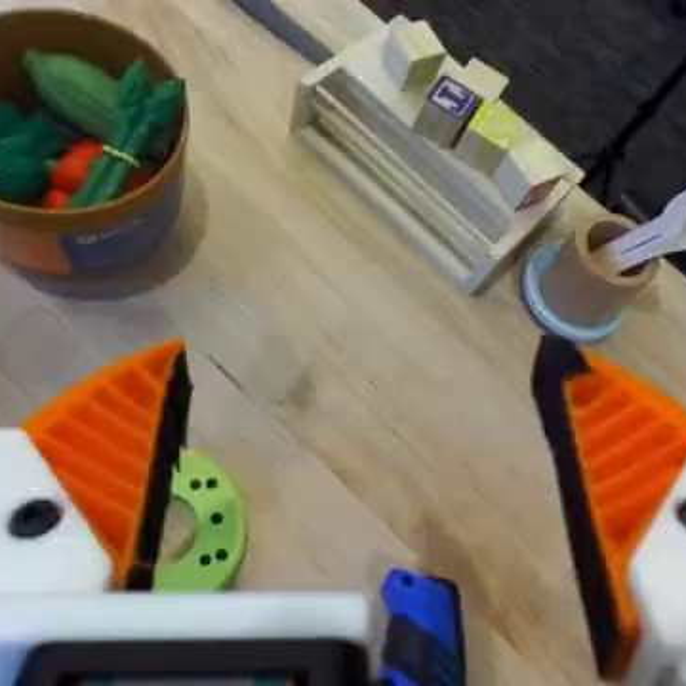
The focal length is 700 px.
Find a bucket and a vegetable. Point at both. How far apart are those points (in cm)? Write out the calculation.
Bucket: at (69, 244), depth ≈ 37.2 cm
Vegetable: at (73, 84), depth ≈ 39.7 cm
Difference across the image ≈ 9.5 cm
Depth difference = 39.7 − 37.2 = 2.5 cm
Total distance = √(difference across the image² + depth difference²) = √(9.5² + 2.5²) = 9.8 cm
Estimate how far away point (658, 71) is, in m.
1.996
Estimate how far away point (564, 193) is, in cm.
47.9
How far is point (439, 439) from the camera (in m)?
0.444
